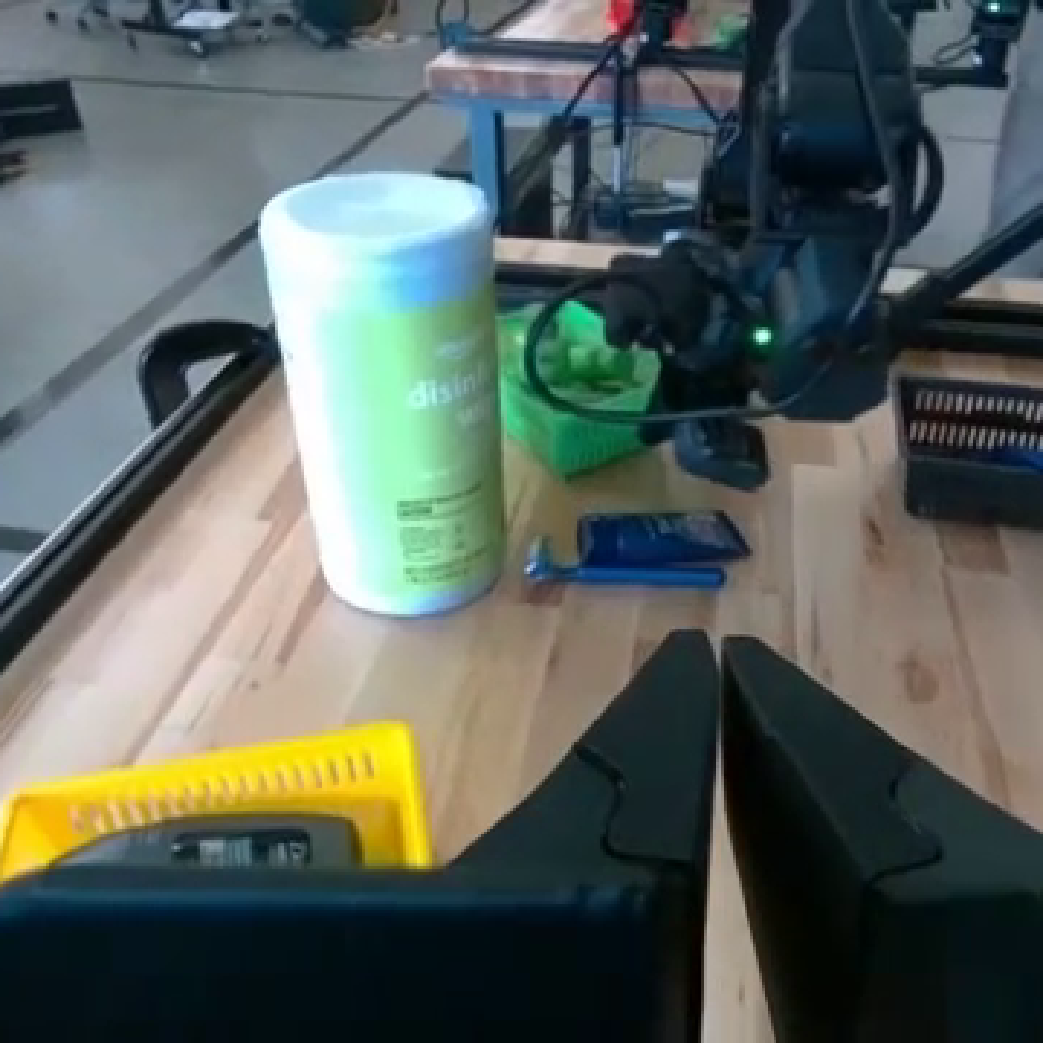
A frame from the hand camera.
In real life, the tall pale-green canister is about 0.226 meters long.
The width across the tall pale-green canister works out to 0.099 meters.
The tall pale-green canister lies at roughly 0.406 meters from the camera.
